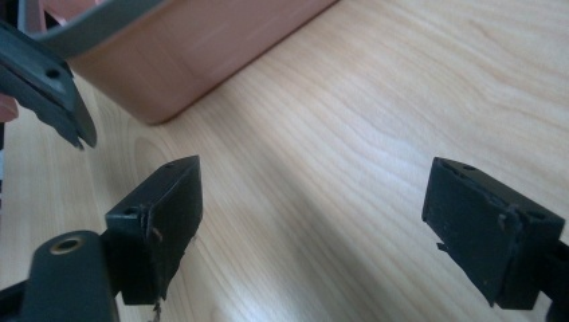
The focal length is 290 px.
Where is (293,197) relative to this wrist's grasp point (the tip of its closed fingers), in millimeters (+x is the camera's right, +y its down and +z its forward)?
(-4, 14, 48)

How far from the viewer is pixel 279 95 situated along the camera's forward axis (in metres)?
0.205

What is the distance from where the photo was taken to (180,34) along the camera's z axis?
0.184m

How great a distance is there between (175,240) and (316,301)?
0.082 meters

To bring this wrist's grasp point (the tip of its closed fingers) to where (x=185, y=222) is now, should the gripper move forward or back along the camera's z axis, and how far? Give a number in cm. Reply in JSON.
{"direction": "back", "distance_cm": 3.2}

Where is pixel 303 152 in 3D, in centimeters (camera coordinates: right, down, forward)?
(1.2, -0.5, 17.4)

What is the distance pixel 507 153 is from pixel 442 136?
0.029 meters

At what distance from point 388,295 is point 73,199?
0.728 feet

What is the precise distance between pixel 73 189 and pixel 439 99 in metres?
0.260

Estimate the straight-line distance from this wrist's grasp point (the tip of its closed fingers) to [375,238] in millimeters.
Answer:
51

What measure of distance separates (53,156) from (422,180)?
0.288 metres

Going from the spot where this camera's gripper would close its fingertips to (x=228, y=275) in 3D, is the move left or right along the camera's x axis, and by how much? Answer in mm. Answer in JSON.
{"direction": "left", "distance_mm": 37}

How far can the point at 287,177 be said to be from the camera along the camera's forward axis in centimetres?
16.8

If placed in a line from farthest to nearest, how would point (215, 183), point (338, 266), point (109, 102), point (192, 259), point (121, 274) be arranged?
point (109, 102) > point (215, 183) > point (192, 259) > point (338, 266) > point (121, 274)

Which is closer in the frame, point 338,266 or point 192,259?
point 338,266

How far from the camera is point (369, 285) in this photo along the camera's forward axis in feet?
0.417

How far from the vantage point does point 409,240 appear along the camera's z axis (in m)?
0.131

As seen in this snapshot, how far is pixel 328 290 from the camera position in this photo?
5.16 inches

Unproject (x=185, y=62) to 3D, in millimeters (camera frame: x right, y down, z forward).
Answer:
(-67, -67, 199)

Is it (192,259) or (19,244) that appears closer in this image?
(192,259)

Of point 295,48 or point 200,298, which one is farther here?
point 295,48

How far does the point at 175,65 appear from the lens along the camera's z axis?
0.643 ft

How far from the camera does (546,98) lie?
0.145 meters

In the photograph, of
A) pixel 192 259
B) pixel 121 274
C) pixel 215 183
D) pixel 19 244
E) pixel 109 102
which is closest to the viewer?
pixel 121 274

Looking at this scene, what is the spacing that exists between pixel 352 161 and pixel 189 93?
0.432 feet

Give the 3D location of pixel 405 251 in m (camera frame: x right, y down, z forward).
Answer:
(0.054, 0.041, 0.129)

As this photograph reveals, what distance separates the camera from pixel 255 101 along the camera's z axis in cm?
20.9
